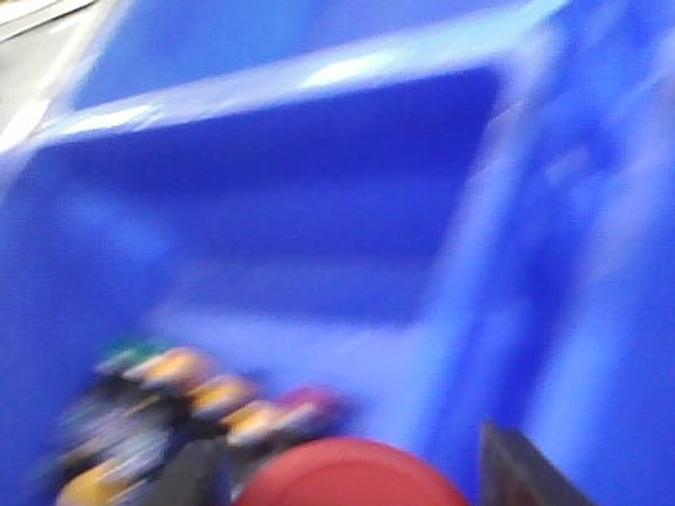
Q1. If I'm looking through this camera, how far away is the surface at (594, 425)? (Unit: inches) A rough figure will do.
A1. 9 in

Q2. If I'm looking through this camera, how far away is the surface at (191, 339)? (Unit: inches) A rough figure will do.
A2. 24 in

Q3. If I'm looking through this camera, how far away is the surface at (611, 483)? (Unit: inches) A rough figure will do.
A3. 9 in

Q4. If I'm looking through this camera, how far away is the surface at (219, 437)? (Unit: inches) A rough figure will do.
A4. 20 in

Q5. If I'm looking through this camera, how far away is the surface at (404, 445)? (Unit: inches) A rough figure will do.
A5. 10 in

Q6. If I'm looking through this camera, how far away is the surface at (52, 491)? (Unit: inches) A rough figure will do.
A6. 22 in

